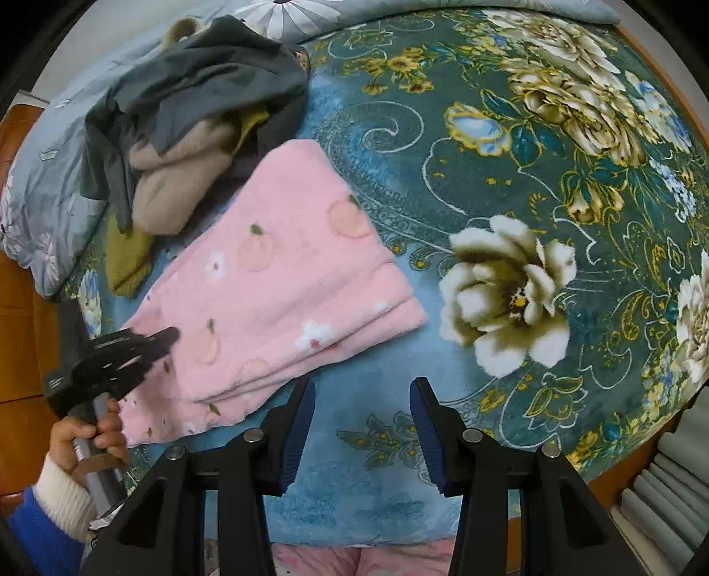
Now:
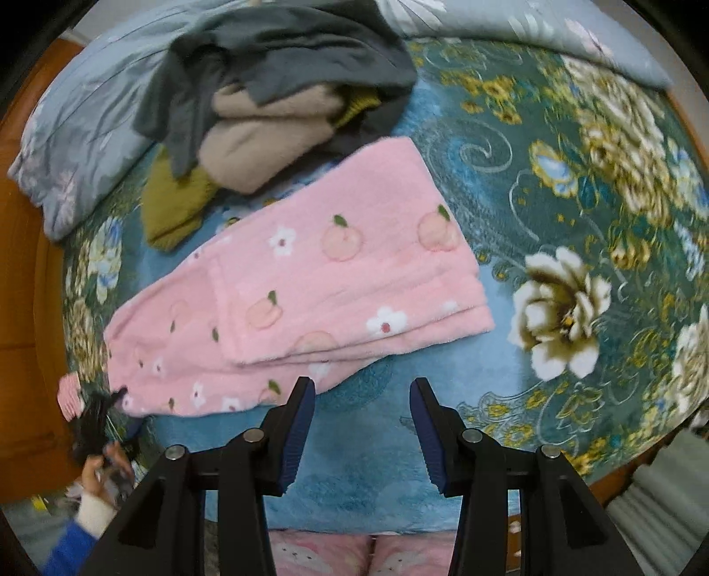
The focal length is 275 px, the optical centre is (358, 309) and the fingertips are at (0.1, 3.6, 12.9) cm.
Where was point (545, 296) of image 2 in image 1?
[482, 278]
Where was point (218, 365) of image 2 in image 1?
[176, 395]
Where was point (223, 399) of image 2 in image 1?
[182, 423]
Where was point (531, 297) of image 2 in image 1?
[463, 282]
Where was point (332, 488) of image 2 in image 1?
[293, 502]
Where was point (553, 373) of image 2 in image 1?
[509, 367]
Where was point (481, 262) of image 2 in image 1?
[395, 253]
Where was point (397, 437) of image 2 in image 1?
[338, 452]
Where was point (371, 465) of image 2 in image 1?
[321, 479]
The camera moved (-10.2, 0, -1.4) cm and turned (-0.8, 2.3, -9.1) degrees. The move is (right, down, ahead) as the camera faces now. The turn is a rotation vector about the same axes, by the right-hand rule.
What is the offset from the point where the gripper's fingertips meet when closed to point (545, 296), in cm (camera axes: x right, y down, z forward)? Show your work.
Same point in image 1: (482, 278)
Lens distortion: too large to triangulate
Depth by eye ≈ 26.3 cm
Right of the camera ≈ 21.6 cm
Down from the camera ≈ -1.5 cm
Offset = (right, down, depth) - fingertips = (21.6, -1.5, 26.3) - (0.1, 3.6, 12.9) = (21.5, -5.1, 13.4) cm
Between the fingers? no
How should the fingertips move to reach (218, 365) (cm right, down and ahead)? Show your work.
Same point in image 1: (176, 395)
Lens distortion: too large to triangulate
Depth by eye ≈ 30.1 cm
Right of the camera ≈ -17.1 cm
Down from the camera ≈ 6.8 cm
Offset = (right, down, depth) - fingertips = (-17.1, 6.8, 30.1) - (0.1, 3.6, 12.9) = (-17.2, 3.2, 17.2) cm
Between the fingers? no
